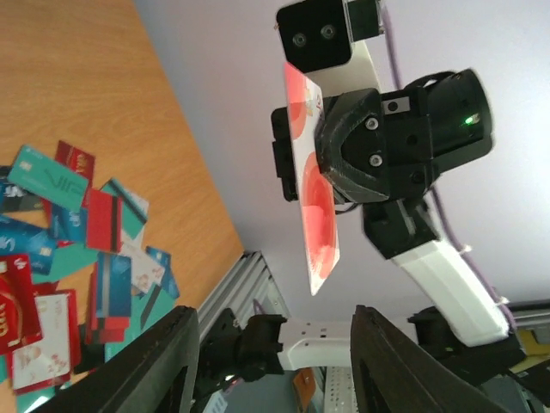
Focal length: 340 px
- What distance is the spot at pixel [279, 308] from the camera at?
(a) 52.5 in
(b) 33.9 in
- b
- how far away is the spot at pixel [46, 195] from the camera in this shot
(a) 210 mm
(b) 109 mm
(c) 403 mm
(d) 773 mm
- c
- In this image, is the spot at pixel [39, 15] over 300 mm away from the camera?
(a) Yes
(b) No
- a
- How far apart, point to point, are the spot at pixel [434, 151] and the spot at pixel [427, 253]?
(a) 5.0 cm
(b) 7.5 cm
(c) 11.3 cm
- c
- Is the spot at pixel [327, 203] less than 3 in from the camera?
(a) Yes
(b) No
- b
